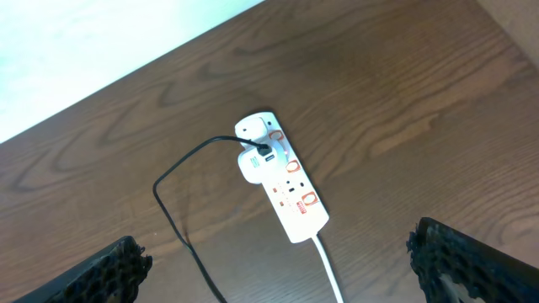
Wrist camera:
### what's the forward distance to the white elongated power-strip socket at [282, 189] from the fingertips along the gripper's pointing direction
Answer in m. A rough figure will do. Tell me briefly.
Roughly 0.27 meters ahead of the tips.

### What's the fingertip-to-target distance if the target is the round white plug at [254, 129] (m)? A rough figure will do. Tell me briefly.
Estimated at 0.34 meters.

### What left-right shift would put the TCP in line with the white elongated power-strip socket at [282, 189] (m)? A rough figure will do. Tell me briefly.
Close to 0.02 meters right.

